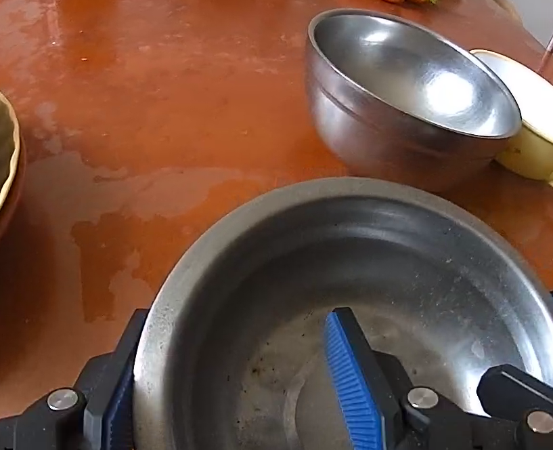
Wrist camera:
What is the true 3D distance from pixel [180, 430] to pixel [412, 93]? I'd say 212 mm.
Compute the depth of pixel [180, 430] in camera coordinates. 88 mm or so.
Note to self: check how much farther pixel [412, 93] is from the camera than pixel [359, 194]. About 84 mm.
